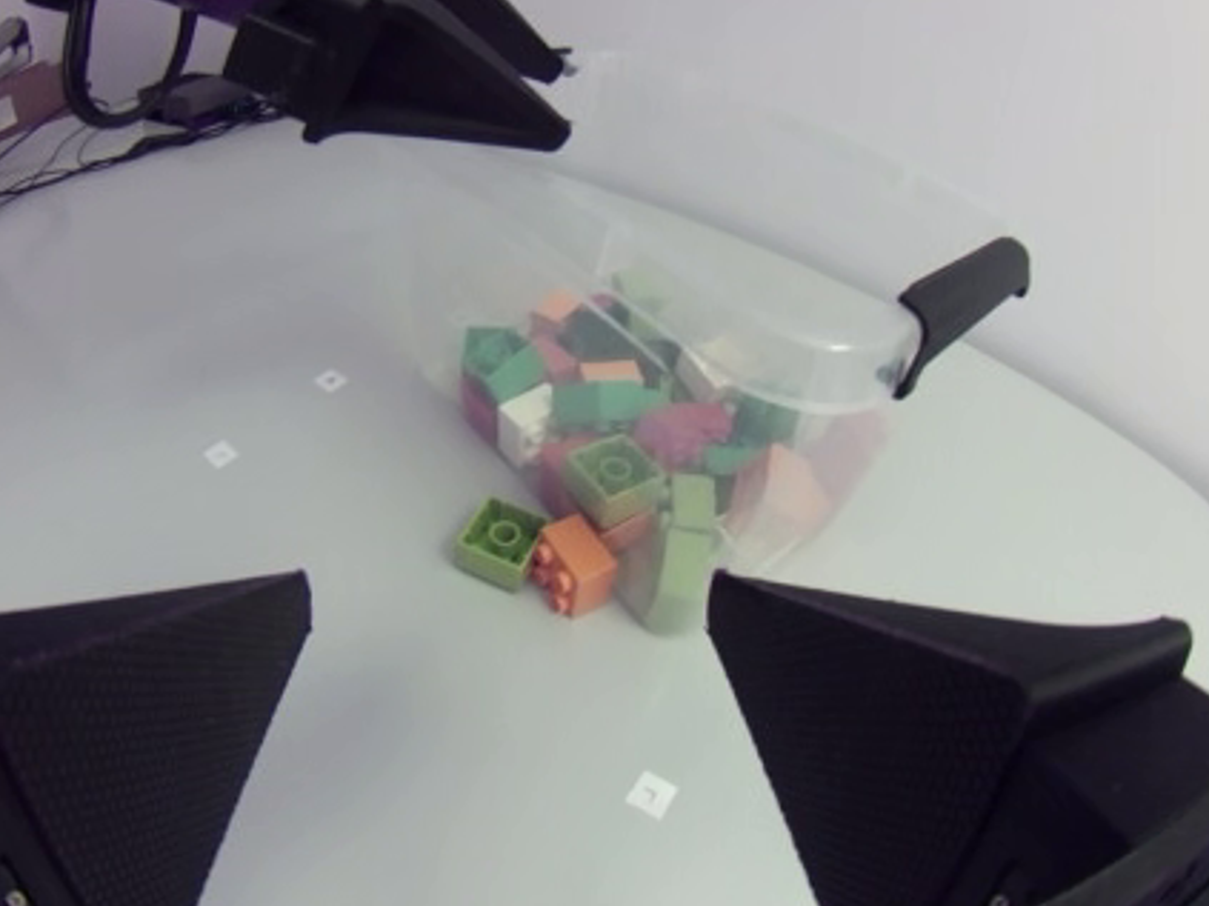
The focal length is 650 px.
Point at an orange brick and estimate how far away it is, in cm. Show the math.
Position in the image: (578, 558)
Endpoints: (544, 526), (600, 605)
Apparent size = sqrt((600 - 544)^2 + (605 - 526)^2) = 97 px
True size: about 4.2 cm
Distance from the camera = focal length * true size / apparent size = 650 * 4.2 / 97 = 28.1 cm
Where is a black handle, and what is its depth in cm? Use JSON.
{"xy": [958, 301], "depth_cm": 14.7}
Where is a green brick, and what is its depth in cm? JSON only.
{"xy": [498, 538], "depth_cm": 29.4}
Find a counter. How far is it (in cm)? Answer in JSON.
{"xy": [172, 430], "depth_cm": 35.6}
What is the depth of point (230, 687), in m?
0.074
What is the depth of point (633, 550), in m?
0.263
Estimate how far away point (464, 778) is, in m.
0.222
